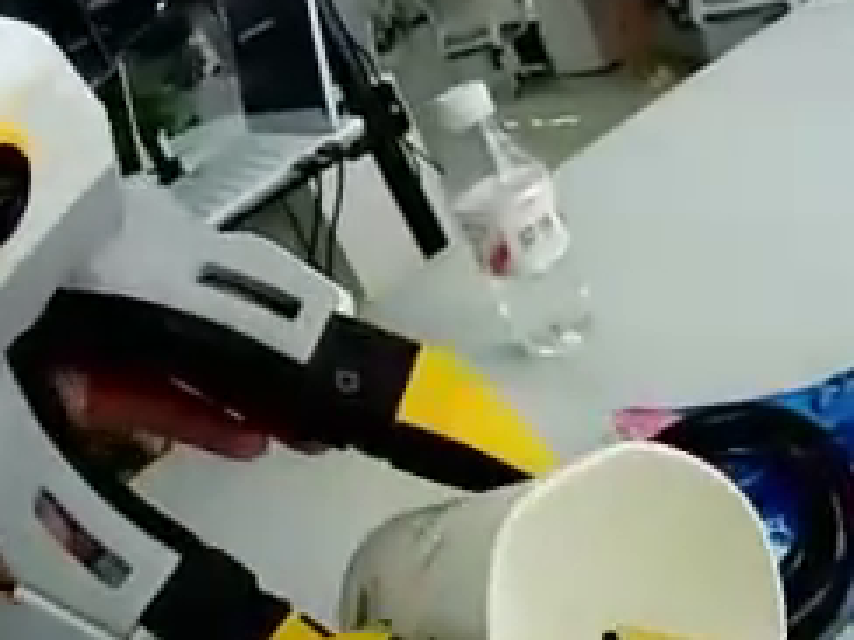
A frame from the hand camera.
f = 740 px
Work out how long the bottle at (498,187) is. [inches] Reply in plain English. I'd say 6.8 inches.
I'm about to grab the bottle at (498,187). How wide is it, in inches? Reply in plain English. The bottle at (498,187): about 2.3 inches.
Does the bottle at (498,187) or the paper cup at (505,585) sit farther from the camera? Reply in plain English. The bottle.
